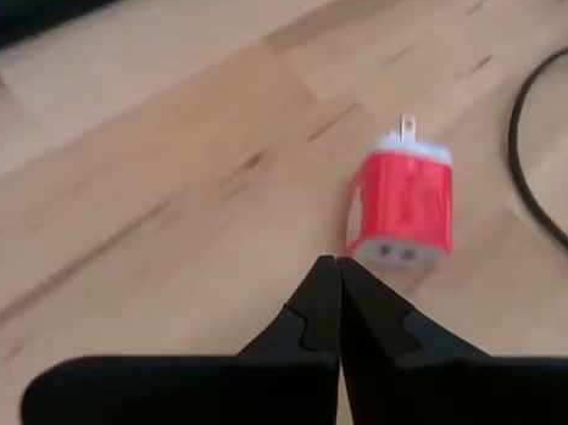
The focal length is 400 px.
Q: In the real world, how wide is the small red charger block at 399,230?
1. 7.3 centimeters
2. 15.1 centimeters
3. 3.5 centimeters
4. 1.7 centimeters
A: 3
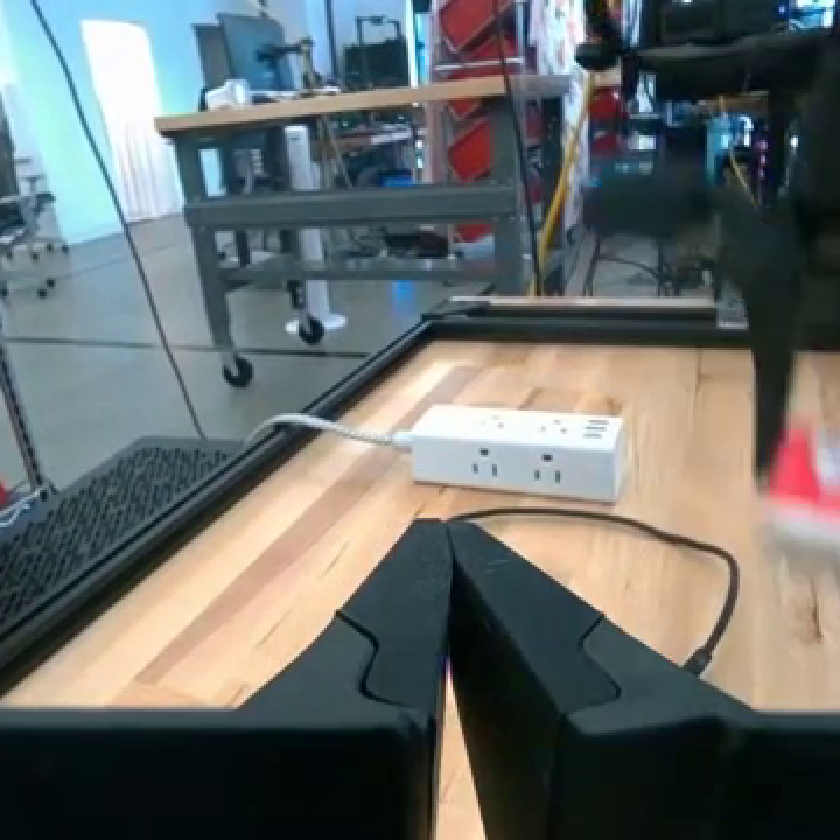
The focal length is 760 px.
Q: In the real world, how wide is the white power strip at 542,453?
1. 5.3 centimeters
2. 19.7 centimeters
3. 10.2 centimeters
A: 1
